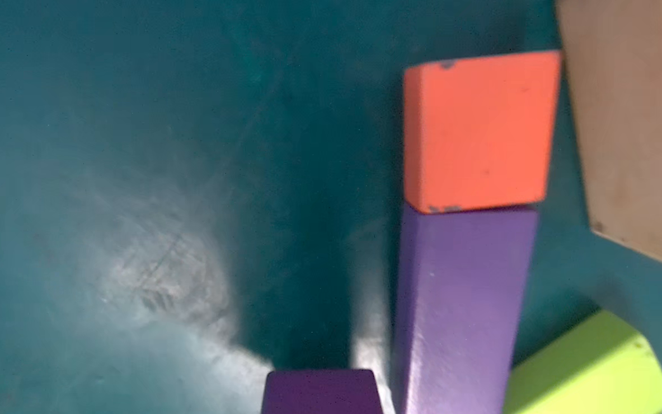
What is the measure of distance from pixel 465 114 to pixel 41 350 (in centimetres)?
12.8

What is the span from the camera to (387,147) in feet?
0.32

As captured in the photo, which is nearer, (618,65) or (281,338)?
(618,65)

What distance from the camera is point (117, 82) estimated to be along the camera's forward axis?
0.09m

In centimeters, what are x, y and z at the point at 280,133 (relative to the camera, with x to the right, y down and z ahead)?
(-1.3, -1.7, 9.5)

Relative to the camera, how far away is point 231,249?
0.10 meters

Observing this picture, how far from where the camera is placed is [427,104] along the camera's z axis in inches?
3.24

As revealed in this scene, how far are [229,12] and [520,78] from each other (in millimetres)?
65

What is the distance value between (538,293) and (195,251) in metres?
0.10

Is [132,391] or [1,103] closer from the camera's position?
[1,103]

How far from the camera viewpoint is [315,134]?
0.313ft

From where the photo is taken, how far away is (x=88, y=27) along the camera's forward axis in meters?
0.09

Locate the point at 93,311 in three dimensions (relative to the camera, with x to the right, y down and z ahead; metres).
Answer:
(-0.067, 0.028, 0.102)

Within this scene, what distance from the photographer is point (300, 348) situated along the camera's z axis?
110 millimetres

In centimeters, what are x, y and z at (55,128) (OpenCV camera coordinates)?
(-6.6, -1.7, 9.0)

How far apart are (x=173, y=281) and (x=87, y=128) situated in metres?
0.04

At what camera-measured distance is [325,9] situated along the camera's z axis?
0.09m

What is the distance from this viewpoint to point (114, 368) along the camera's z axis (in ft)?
0.35

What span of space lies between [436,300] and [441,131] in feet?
0.13

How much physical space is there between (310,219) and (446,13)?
0.185ft
